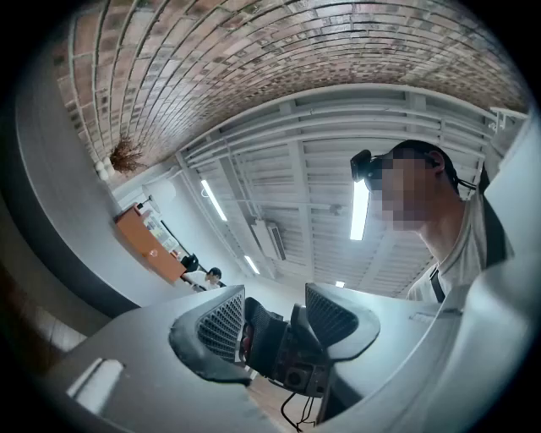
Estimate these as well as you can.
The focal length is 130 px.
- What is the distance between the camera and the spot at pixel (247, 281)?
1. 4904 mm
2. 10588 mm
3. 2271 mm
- 1. 4904 mm
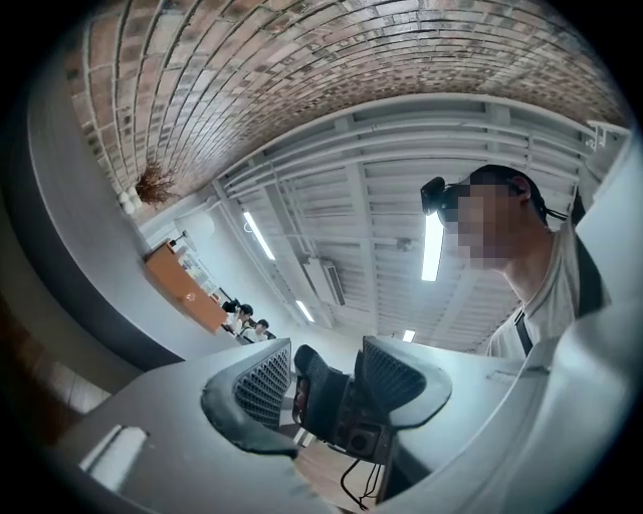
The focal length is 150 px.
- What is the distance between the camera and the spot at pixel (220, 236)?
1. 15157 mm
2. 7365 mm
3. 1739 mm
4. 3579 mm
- 4. 3579 mm
